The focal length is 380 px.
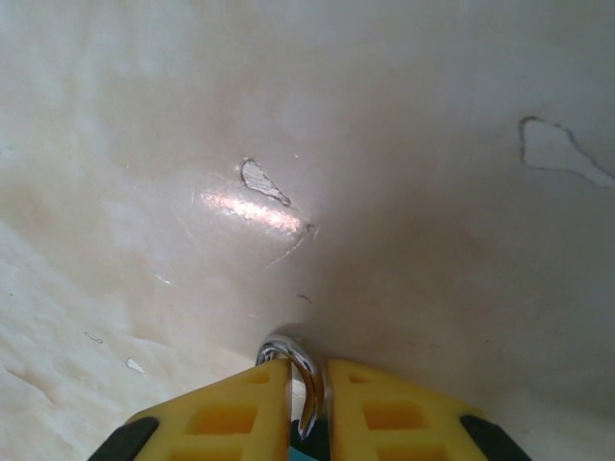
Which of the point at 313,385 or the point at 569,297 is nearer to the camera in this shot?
the point at 569,297

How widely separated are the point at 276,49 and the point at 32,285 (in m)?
0.11

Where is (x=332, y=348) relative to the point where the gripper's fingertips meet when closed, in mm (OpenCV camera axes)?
(5, -9, -5)

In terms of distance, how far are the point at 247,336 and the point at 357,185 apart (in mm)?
50

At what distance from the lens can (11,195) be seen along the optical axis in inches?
4.17

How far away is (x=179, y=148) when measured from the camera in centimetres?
8.1

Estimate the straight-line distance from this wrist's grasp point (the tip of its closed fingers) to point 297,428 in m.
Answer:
0.01

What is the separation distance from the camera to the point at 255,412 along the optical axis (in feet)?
0.22

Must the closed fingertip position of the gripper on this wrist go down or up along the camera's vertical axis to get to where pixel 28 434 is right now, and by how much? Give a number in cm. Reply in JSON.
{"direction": "down", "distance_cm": 5.4}

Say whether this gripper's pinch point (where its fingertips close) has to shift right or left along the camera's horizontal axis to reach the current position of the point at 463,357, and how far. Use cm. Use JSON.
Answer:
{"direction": "right", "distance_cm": 3.1}

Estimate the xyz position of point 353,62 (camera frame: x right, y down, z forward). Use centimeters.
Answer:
(0.8, -2.8, 6.2)

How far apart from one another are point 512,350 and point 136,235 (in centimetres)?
8.9

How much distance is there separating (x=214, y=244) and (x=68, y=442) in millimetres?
134

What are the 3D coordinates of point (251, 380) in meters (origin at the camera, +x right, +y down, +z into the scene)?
(-0.012, 0.030, 0.078)

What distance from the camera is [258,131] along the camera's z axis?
7.3 cm

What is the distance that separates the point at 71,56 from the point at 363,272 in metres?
0.08

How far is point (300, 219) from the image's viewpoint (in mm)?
77

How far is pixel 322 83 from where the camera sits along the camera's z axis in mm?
65

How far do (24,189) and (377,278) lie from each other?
98 mm

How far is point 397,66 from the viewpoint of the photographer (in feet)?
0.20

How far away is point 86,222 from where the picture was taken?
0.10 m

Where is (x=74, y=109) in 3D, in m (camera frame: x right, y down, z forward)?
(-0.054, -0.029, 0.086)

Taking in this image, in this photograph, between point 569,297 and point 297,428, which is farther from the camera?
point 297,428

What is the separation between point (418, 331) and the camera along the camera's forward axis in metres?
0.08

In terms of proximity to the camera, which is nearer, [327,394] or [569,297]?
[569,297]
